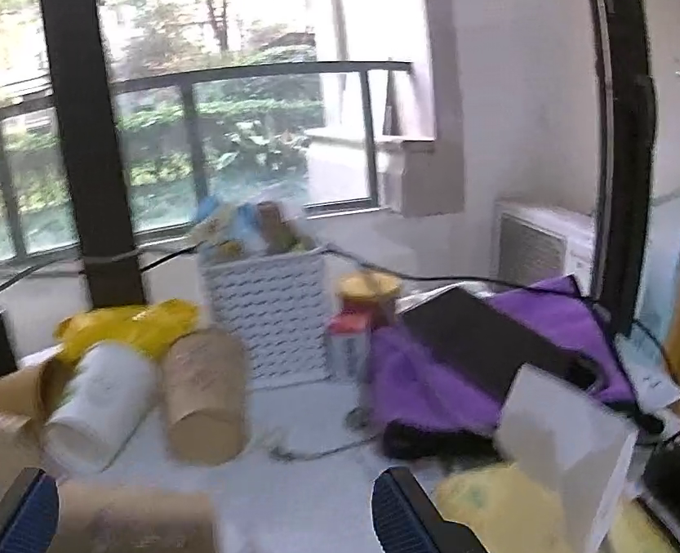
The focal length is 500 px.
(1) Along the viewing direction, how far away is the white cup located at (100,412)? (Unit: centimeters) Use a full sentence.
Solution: Seen from the camera, the white cup located at (100,412) lies at a depth of 31.0 centimeters.
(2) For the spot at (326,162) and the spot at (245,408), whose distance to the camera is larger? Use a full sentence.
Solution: Between the spot at (326,162) and the spot at (245,408), the object deeper in the scene is the spot at (326,162).
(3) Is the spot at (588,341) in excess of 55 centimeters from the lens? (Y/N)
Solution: N
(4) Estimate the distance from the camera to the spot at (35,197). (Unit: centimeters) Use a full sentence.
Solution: The estimated depth of the spot at (35,197) from the camera is 168.2 centimeters.
